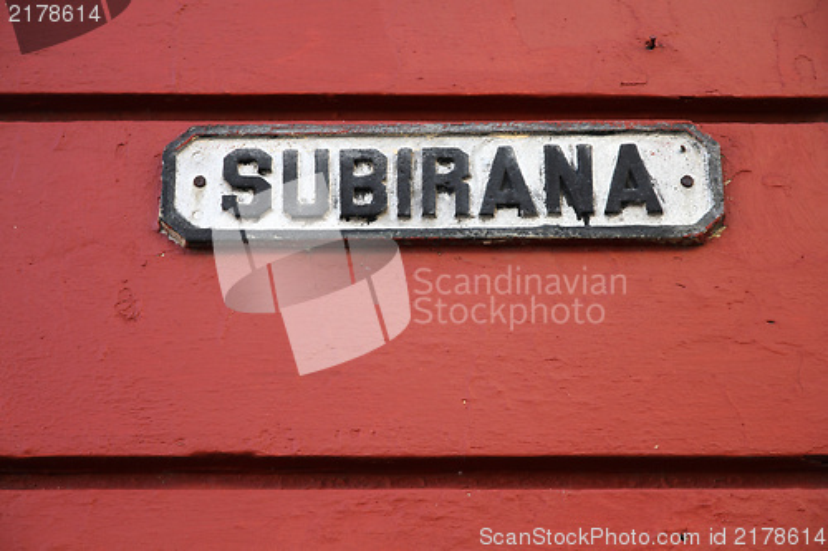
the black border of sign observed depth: 0.93m
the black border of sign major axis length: 0.50m
